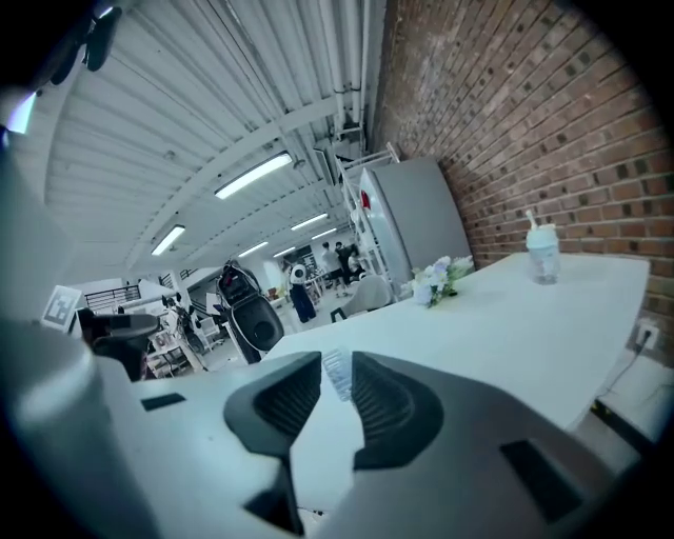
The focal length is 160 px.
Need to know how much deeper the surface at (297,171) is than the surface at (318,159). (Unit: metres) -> 0.45
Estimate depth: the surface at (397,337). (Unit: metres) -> 0.40
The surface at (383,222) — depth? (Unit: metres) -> 1.05
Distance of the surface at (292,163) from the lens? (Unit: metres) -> 2.47
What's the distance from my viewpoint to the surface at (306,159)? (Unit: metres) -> 2.51
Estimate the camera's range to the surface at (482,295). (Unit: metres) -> 0.39
